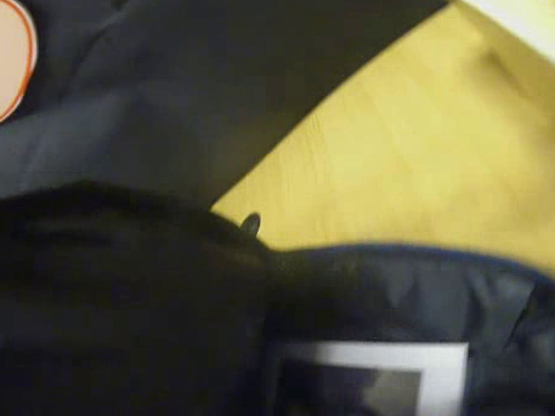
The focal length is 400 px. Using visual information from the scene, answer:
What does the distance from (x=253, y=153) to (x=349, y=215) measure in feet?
0.85

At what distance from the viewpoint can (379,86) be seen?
0.43m

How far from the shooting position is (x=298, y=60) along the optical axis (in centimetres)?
45.6

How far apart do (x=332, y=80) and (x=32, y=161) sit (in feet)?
1.44

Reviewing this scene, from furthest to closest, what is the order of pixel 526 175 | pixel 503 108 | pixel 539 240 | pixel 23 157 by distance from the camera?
pixel 23 157 > pixel 503 108 > pixel 526 175 > pixel 539 240

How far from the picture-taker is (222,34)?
0.41 m

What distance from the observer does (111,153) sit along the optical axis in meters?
0.52

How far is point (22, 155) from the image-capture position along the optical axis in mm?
471

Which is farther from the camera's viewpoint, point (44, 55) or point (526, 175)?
point (44, 55)

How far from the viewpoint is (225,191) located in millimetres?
642

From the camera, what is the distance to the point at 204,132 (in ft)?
1.74

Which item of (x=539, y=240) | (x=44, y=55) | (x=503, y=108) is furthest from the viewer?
(x=44, y=55)

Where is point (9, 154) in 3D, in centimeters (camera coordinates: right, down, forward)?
(-38.8, -10.7, 46.2)

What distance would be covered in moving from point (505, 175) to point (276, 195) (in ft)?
1.01

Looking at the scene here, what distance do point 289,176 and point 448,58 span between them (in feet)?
0.85

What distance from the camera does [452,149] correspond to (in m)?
0.30

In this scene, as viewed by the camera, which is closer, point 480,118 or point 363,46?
point 480,118

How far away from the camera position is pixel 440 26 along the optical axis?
15.73 inches

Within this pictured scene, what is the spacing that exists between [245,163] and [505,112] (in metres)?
0.40

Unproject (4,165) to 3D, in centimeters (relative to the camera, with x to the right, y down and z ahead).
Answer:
(-40.3, -9.1, 46.9)

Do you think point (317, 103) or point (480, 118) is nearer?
point (480, 118)

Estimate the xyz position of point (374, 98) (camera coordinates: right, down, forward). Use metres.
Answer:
(0.110, -0.149, 0.431)

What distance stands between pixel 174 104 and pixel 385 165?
0.29 metres
